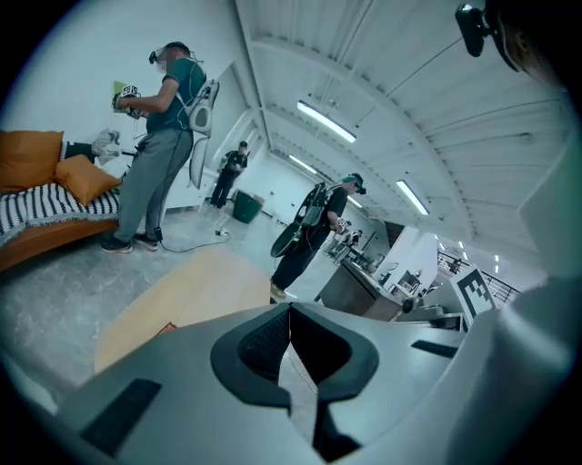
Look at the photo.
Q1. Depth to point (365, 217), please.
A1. 441.2 cm

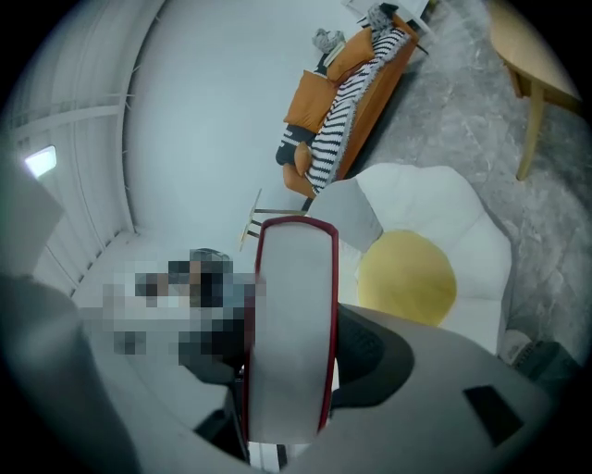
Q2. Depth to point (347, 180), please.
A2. 55.9 cm

